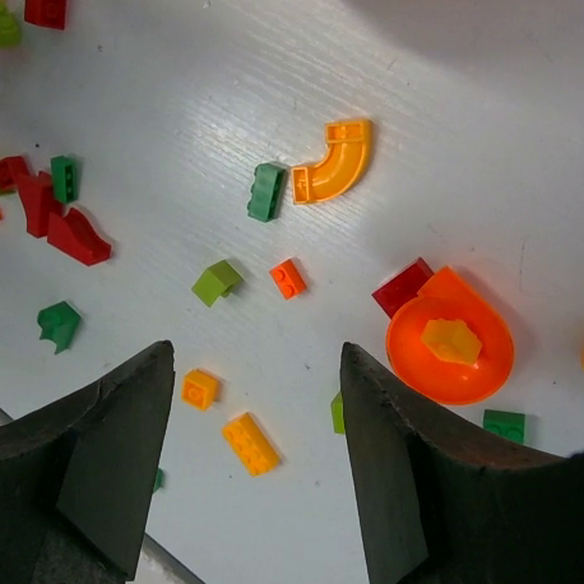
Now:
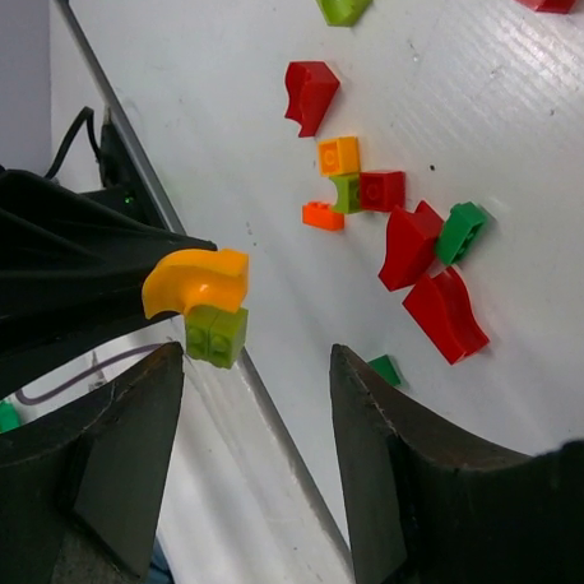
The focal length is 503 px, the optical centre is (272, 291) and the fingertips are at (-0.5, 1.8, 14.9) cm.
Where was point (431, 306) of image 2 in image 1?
[63, 233]
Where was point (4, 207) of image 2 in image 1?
out of view
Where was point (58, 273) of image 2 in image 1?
out of view
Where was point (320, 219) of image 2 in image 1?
out of view
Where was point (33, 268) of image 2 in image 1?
out of view
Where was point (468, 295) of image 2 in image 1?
[87, 219]
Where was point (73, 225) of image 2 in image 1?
out of view
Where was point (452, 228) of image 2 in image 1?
[56, 176]
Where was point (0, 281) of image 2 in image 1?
out of view
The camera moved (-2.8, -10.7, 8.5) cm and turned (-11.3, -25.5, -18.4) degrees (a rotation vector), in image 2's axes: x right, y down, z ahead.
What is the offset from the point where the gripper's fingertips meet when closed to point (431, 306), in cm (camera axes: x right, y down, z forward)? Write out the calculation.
In image 1: (63, 233)
Lens distortion: small
Corrected for the turn = (63, 233) rotated by (11.3, 25.5, 18.4) degrees = (335, 109)
Shift in y = 109 - 306 = -197 px
Pixels from centre = 109 - 291 = -182 px
Depth = (focal length · move down - pixels from centre · move ahead) / shift = (503 · (-10.7) - (-182) · 8.5) / (-197) = (-5382.1 - (-1547)) / (-197) = -3835.1 / (-197) = 19.5 cm
Right of the camera = (x - centre x) · depth / focal length = (431 - 272) · 19.5 / 503 = 6.2 cm
Down from the camera = (y - centre y) · depth / focal length = (306 - 291) · 19.5 / 503 = 0.6 cm
Offset = (right, down, depth) - fingertips = (6.2, 0.6, 19.5) - (-0.5, 1.8, 14.9) = (6.7, -1.2, 4.6) cm
Between the fingers? no
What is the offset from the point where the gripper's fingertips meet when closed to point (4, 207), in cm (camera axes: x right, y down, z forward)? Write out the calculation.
In image 1: out of view, so can't triangulate
Depth ≈ 17.0 cm
Right of the camera ≈ -9.2 cm
Down from the camera ≈ -2.9 cm
Offset = (right, down, depth) - fingertips = (-9.2, -2.9, 17.0) - (-0.5, 1.8, 14.9) = (-8.7, -4.7, 2.1) cm
Between the fingers? no
